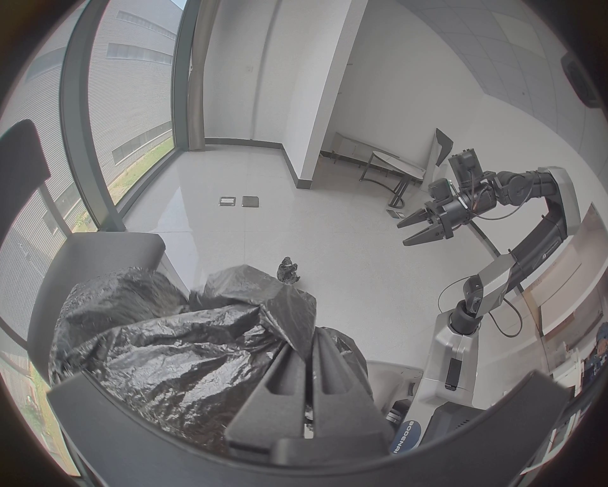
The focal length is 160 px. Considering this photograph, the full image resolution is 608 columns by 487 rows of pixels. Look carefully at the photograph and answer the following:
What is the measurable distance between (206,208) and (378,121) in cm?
268.2

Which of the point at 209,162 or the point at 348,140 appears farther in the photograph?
the point at 348,140

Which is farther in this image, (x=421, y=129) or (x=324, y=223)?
(x=421, y=129)

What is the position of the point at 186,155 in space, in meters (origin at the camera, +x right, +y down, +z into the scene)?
(-1.387, -1.058, 1.534)

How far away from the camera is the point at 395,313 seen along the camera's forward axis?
31.43 inches

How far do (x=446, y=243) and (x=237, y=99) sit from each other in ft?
10.253

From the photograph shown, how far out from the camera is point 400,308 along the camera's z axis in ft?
2.725

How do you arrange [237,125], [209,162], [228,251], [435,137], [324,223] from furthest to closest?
[435,137], [237,125], [209,162], [324,223], [228,251]

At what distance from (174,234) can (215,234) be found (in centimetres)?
25.0

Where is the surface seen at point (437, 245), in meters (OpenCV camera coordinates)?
(1.410, 0.007, 1.442)

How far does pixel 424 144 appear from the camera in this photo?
93.72 inches

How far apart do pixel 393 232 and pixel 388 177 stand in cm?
175.6

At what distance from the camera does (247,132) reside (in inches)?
76.75

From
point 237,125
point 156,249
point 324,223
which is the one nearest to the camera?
point 156,249

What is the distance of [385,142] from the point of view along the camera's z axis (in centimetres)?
230.4

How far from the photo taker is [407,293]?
916mm

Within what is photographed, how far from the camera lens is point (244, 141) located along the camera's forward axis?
79.06 inches

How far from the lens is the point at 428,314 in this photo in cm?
83.1

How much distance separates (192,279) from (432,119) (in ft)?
13.043

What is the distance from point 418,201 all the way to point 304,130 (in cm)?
205.5

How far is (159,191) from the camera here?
1.012m

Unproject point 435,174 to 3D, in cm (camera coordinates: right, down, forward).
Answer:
(275.7, -146.9, 270.3)

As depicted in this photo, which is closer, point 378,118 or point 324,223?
point 324,223
